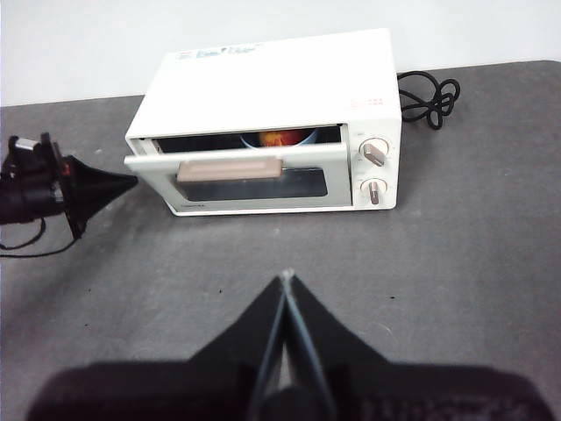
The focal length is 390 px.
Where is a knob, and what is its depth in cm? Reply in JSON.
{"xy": [374, 148], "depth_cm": 50.1}
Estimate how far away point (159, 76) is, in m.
0.59
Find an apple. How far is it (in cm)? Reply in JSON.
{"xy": [279, 138], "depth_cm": 51.7}
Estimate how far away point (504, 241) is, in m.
0.57
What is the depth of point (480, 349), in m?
0.48
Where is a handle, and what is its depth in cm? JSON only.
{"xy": [267, 167], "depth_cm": 52.3}
